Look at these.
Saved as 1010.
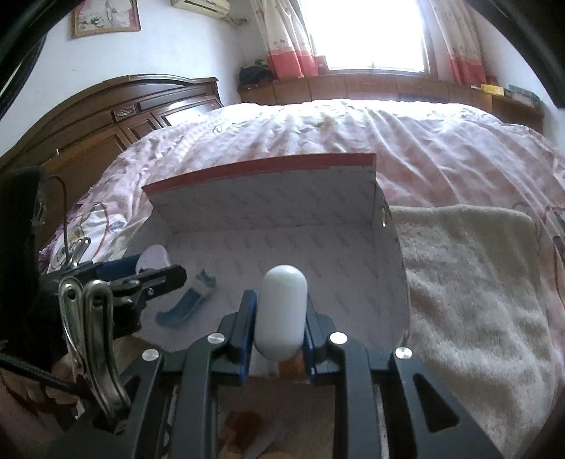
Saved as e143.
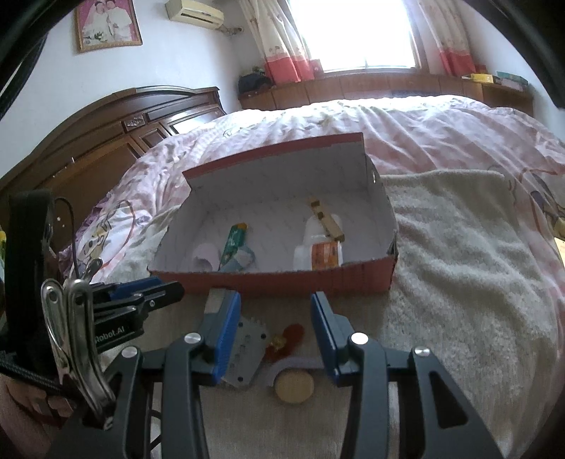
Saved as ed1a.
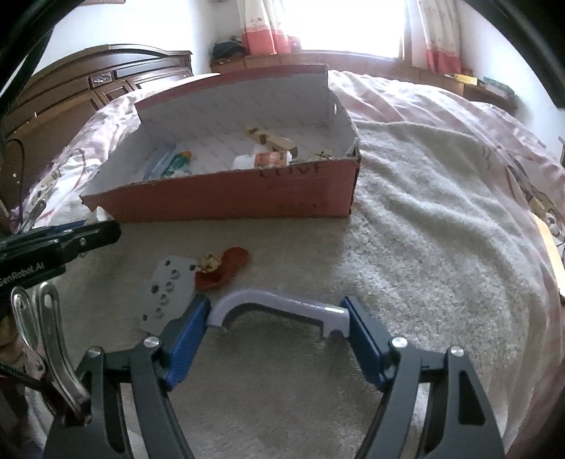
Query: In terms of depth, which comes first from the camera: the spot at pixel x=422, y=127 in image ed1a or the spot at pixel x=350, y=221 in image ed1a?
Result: The spot at pixel x=350, y=221 in image ed1a.
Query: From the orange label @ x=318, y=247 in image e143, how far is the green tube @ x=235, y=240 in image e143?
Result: 12.5 cm.
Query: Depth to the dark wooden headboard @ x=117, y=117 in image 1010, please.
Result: 81.2 cm.
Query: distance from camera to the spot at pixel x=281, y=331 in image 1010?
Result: 8.0 cm.
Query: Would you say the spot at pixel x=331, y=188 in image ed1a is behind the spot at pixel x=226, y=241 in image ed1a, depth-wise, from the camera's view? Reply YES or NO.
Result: NO.
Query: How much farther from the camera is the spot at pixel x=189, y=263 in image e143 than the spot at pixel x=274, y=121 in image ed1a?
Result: 4.0 cm.
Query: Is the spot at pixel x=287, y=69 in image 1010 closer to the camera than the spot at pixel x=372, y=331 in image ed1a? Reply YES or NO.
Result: NO.
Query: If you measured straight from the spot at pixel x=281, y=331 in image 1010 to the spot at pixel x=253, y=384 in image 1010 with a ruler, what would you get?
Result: 10.3 cm.
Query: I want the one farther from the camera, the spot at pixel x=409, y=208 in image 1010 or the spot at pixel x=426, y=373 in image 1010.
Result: The spot at pixel x=409, y=208 in image 1010.
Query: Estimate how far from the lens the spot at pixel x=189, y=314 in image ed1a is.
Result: 9.0 cm.
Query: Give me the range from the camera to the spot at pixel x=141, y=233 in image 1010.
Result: 24.3 cm.
